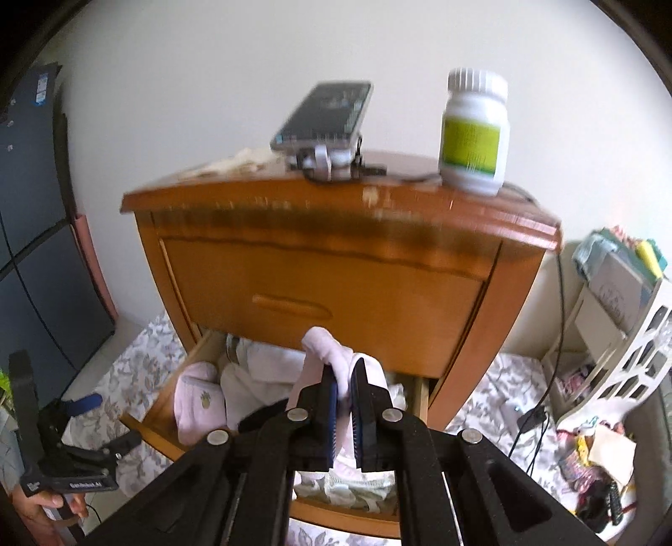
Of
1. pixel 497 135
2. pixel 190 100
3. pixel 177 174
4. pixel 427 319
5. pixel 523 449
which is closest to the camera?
pixel 497 135

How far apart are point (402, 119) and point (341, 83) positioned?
25.0 centimetres

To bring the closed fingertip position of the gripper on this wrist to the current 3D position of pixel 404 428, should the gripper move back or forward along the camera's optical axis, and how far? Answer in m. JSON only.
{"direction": "back", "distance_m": 0.065}

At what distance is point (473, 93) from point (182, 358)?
0.808 meters

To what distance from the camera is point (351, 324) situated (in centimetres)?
27.9

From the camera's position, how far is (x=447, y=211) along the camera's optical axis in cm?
15.9

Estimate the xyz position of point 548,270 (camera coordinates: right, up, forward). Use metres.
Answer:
(0.548, 0.066, 0.516)

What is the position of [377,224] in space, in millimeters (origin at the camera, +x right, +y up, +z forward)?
(30, 58, 203)

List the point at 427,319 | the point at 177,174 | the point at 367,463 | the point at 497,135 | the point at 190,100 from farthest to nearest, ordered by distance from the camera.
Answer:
1. the point at 190,100
2. the point at 177,174
3. the point at 427,319
4. the point at 497,135
5. the point at 367,463

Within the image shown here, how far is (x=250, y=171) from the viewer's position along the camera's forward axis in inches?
8.45

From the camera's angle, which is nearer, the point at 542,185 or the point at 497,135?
the point at 497,135

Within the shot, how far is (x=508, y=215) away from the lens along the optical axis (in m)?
0.150

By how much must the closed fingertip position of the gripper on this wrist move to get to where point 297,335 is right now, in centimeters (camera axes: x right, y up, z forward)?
(-5.5, -1.2, 18.2)

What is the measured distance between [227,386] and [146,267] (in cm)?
99.2

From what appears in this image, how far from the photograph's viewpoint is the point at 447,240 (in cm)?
19.5

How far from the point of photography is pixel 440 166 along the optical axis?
181mm

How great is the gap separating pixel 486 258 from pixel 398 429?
7.13 inches

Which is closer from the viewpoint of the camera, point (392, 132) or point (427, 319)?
point (427, 319)

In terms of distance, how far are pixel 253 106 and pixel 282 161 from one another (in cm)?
39.9

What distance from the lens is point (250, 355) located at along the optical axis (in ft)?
1.063

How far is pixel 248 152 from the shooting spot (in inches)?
14.90

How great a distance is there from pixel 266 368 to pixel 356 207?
238 millimetres

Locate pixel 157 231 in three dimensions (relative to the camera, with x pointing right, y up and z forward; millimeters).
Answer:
(-238, 83, 266)

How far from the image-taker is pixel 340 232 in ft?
0.711

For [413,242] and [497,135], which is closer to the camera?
[497,135]

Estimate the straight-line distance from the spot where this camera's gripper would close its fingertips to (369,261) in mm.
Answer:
122

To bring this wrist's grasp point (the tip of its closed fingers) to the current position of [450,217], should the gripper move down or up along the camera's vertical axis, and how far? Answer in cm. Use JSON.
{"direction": "up", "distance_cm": 9.0}
